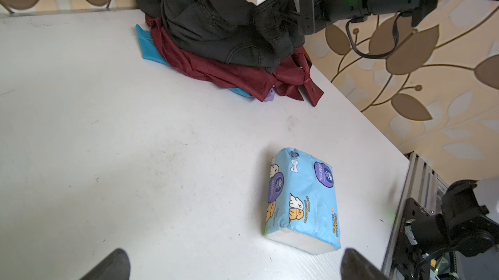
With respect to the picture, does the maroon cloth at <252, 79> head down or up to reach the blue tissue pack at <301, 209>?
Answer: down
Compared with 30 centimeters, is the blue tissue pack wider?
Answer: nope
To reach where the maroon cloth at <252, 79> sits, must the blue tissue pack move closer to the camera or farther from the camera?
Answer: farther
